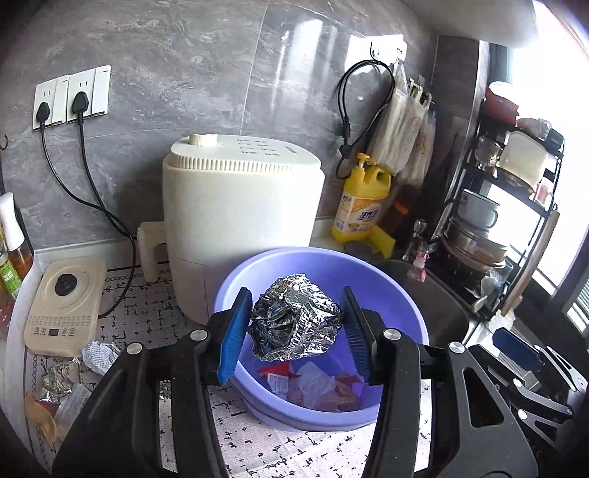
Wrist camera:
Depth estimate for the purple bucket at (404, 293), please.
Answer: approximately 21.7 cm
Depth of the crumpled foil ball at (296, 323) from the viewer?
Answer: approximately 9.4 cm
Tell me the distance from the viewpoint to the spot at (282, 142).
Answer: approximately 35.2 cm
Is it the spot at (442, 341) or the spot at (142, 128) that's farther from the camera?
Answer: the spot at (442, 341)
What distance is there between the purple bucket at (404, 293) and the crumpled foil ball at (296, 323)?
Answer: approximately 17.2 cm
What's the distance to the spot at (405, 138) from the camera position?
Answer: approximately 49.4 cm
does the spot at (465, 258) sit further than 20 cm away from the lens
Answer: yes
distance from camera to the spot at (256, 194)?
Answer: approximately 21.7 cm
